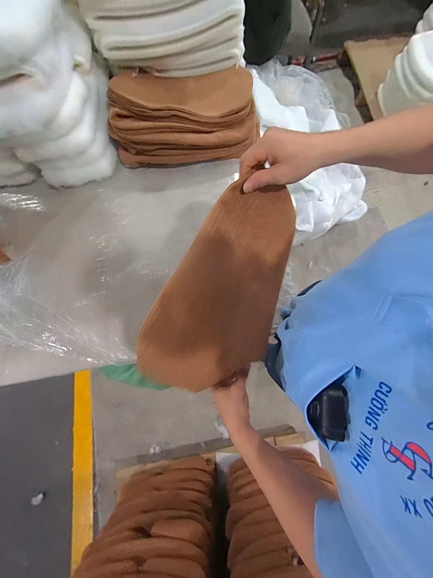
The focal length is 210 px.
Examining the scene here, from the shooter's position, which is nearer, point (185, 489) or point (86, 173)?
point (86, 173)

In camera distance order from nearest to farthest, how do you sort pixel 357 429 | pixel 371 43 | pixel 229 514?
1. pixel 357 429
2. pixel 229 514
3. pixel 371 43

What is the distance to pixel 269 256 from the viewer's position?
16.25 inches

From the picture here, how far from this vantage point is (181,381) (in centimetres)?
41.7

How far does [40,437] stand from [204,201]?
1.683m

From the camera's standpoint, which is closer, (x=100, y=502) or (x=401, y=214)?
(x=100, y=502)

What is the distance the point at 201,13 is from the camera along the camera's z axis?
61.7cm

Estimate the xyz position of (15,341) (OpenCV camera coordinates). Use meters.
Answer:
(-0.572, 0.146, 0.637)

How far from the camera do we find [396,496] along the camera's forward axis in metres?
0.159

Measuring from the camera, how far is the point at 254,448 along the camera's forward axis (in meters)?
0.389

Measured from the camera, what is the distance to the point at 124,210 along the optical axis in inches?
28.51

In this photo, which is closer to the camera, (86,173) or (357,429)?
(357,429)

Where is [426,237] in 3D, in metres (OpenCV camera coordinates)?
(0.215, -0.053, 0.207)

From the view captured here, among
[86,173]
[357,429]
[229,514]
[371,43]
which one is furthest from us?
[371,43]

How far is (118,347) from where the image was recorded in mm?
628

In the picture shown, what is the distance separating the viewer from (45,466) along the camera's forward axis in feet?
4.282

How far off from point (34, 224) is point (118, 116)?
446 mm

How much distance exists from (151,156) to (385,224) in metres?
1.552

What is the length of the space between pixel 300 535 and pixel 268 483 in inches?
2.61

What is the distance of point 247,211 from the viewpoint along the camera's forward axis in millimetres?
382

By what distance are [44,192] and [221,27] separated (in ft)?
2.592

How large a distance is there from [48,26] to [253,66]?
108.2 centimetres

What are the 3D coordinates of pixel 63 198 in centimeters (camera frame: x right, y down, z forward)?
(-51.9, -31.4, 74.0)
